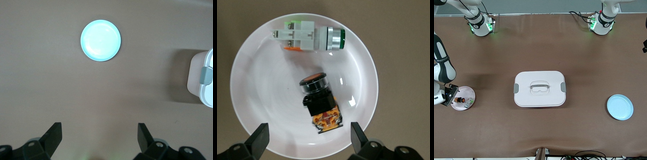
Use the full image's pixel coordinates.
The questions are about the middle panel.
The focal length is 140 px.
From what the wrist cam shows, up or down to be dead-on the plate seen at x=260, y=91?
a. up b. down
Answer: a.
Align with the plate seen at x=260, y=91: left or right?
a. right b. left
Answer: b.
How far apart sideways are the gripper tips and the switch seen at x=310, y=36, and in what direction? No need to be exact.
Answer: Right by 2 mm.
Robot, how far forward along the tool axis is the plate seen at x=260, y=91 from your fingertips?
a. 21 mm b. 32 mm
Answer: b.
Up or down from the gripper's aim in the wrist cam: how far to the switch seen at x=310, y=36?
a. down by 101 mm b. up by 101 mm
Answer: b.
